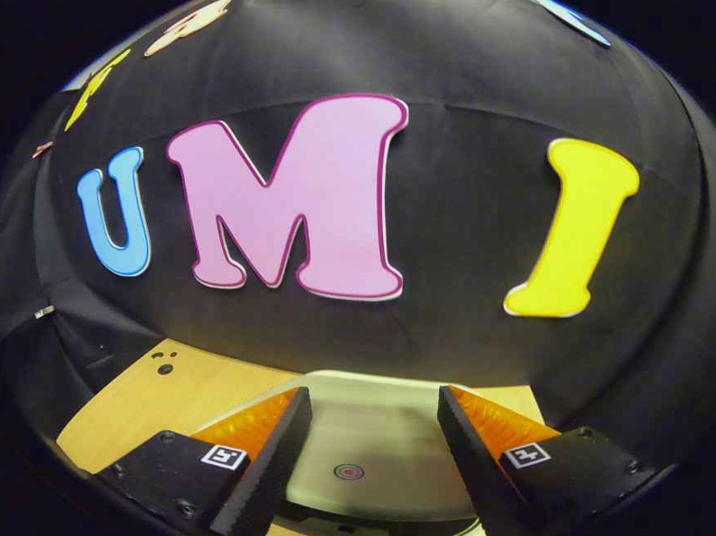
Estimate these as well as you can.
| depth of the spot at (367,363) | 18.2 in. |
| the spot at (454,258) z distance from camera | 12.4 in. |
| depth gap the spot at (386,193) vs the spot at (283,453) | 8.3 in. |
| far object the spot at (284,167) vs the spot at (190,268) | The spot at (190,268). |
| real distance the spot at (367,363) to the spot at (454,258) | 11.0 in. |
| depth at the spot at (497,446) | 2.6 in. |
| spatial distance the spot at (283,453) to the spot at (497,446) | 3.3 in. |
